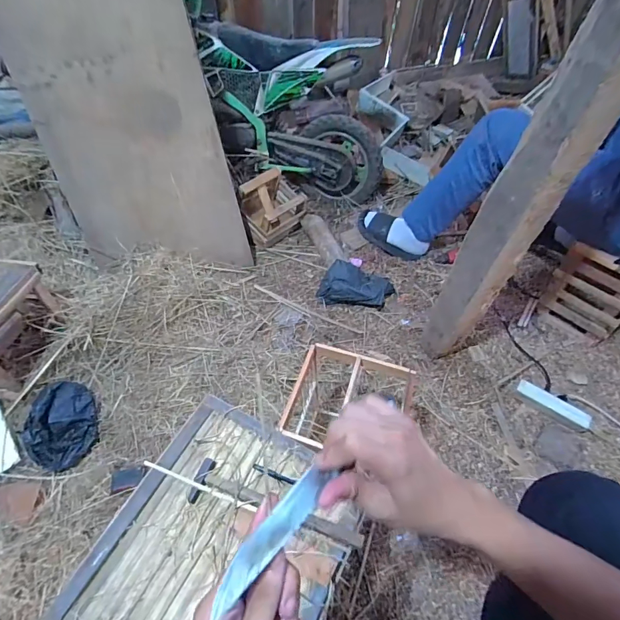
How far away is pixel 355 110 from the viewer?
1.99 m

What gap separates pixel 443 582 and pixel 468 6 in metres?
2.55

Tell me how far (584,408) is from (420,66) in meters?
2.03

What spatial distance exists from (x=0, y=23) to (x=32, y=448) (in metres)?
1.08

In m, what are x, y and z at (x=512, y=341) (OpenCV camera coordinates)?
(0.608, 0.095, 1.163)

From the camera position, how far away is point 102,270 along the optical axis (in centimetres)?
128.8

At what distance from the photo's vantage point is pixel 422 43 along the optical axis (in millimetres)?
2147

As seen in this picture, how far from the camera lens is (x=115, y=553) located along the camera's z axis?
1.895 ft

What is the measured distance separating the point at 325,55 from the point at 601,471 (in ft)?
4.86

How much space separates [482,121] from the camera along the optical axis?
1.10 meters

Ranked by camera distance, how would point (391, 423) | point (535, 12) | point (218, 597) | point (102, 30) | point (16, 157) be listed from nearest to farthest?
point (218, 597) < point (391, 423) < point (102, 30) < point (16, 157) < point (535, 12)

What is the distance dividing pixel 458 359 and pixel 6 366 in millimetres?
1328

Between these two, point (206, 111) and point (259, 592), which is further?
point (206, 111)

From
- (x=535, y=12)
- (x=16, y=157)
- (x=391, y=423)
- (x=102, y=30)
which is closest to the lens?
(x=391, y=423)

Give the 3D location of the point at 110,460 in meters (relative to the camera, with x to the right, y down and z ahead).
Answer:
(-0.520, 0.393, 1.015)

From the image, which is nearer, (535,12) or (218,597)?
(218,597)

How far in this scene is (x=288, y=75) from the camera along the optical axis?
1419 mm

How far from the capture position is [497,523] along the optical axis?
309 millimetres

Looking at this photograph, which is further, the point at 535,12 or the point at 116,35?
the point at 535,12

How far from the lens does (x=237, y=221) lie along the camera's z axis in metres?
1.38

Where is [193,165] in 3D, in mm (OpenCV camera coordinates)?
(-368, -455, 1262)

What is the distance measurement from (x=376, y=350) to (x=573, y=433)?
0.55 m

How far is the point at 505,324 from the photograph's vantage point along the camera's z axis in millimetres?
1214
